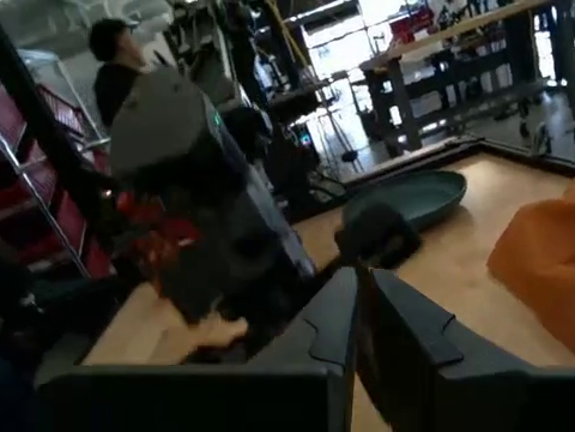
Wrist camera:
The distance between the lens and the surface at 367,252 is 21.9 centimeters.
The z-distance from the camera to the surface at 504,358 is 5.7 centimeters.
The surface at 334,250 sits 60.6 centimeters from the camera.
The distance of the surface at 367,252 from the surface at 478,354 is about 16.2 centimeters.
